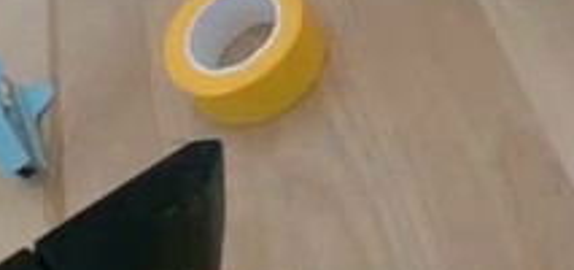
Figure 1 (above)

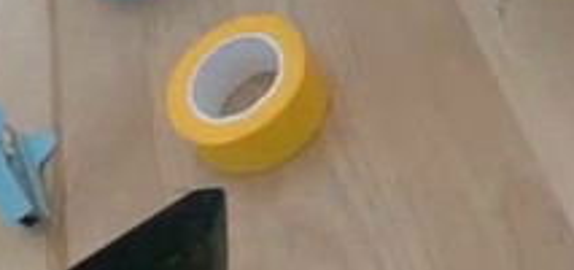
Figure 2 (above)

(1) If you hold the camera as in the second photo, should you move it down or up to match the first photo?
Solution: down
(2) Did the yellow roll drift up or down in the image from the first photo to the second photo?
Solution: down
